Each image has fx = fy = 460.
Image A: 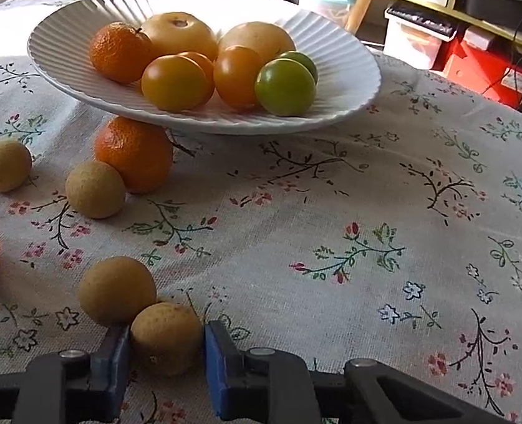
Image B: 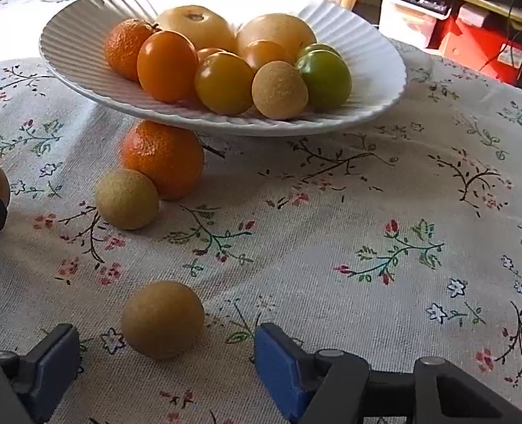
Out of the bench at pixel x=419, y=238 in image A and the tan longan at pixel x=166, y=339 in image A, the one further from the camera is the bench.
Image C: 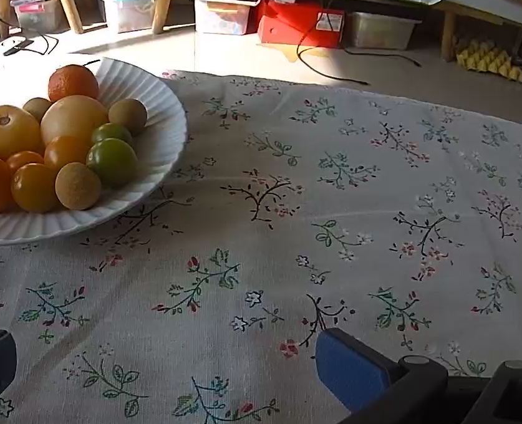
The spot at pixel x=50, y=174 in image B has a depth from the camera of 206mm.
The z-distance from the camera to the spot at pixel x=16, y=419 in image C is 179mm.
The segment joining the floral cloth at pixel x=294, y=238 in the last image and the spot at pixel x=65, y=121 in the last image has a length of 163mm.
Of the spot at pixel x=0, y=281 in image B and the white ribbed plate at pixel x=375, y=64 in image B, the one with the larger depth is the white ribbed plate at pixel x=375, y=64 in image B.
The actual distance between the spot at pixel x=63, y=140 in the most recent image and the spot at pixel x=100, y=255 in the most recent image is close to 73mm.
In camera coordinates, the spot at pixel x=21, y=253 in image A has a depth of 175mm.
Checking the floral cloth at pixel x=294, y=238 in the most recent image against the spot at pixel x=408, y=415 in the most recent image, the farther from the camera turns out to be the floral cloth at pixel x=294, y=238 in the most recent image.
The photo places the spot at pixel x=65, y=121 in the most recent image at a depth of 274mm.
